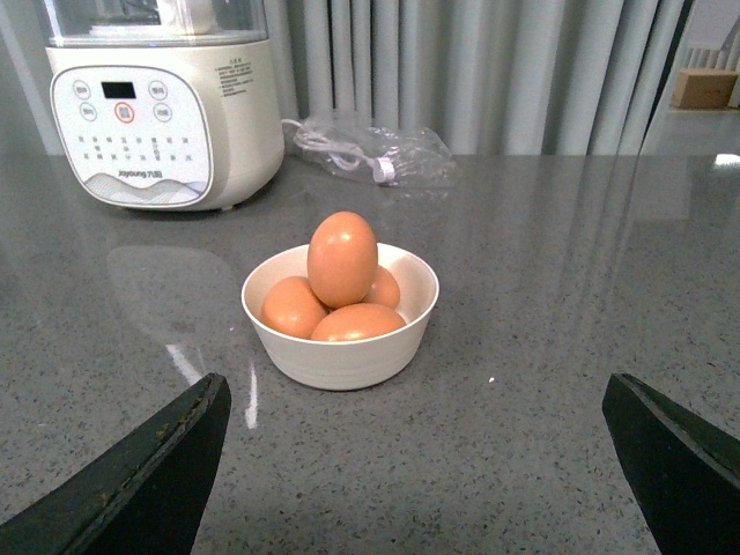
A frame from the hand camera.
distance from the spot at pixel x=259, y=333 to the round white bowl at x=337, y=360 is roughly 5cm
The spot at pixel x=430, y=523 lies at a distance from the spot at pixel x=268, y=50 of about 48cm.
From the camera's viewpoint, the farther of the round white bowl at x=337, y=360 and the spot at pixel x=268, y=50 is the spot at pixel x=268, y=50.
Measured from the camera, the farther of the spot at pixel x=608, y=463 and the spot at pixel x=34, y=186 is the spot at pixel x=34, y=186.
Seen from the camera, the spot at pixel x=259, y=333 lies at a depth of 25cm.
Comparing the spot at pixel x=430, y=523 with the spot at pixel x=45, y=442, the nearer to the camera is the spot at pixel x=430, y=523.
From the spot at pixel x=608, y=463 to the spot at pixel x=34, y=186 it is 69cm.
